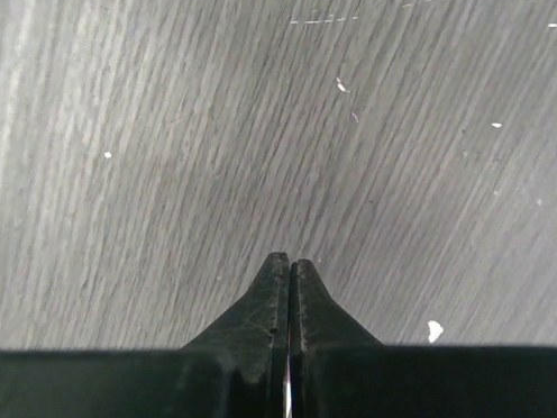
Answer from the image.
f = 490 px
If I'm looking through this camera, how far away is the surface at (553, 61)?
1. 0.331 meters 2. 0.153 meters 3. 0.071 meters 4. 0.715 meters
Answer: 2
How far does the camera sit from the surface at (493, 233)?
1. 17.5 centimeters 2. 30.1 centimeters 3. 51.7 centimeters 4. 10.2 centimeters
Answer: 1
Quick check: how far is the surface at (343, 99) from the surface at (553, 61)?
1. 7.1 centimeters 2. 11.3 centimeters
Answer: 1
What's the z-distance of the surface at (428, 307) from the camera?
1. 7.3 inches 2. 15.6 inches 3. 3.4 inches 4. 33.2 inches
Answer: 1
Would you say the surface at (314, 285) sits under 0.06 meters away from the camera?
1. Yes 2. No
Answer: 2
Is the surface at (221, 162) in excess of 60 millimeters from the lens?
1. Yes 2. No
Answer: 1
